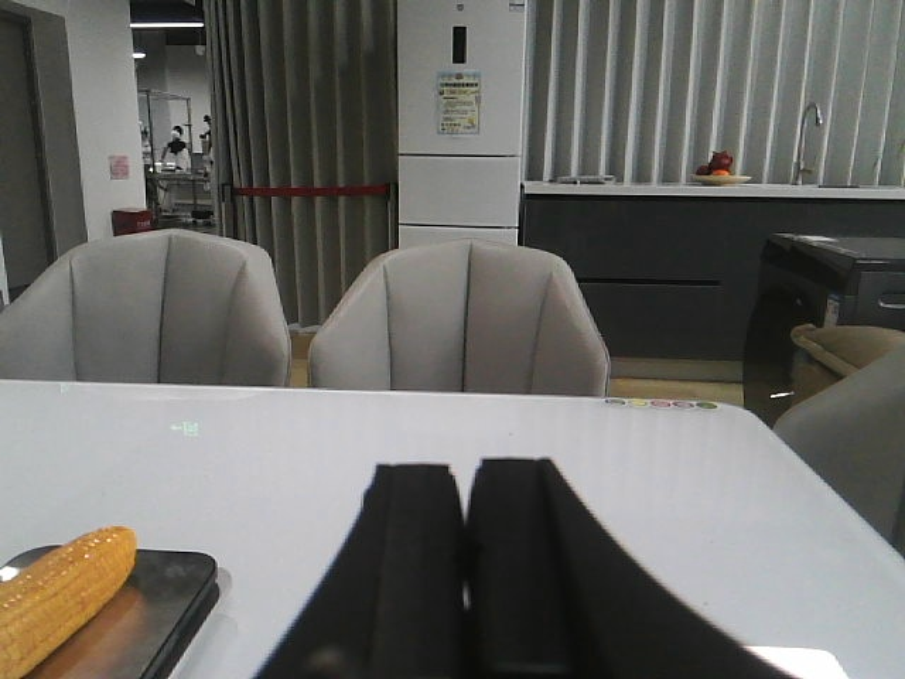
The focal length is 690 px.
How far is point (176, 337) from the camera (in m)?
1.220
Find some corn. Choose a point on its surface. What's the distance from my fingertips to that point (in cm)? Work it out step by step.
Where the fingertips would meet: pixel (466, 514), depth ≈ 11.7 cm
Corn: pixel (67, 586), depth ≈ 37.6 cm
Ahead = object depth − fingertip depth = 37.6 − 11.7 = 25.9 cm
Right of the fingertips ≈ -20.7 cm
Down from the fingertips ≈ 10.9 cm
Distance = √(ahead² + right² + down²) = √(25.9² + (-20.7)² + 10.9²) = 34.9 cm
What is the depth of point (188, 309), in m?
1.214
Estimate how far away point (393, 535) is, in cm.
9.0
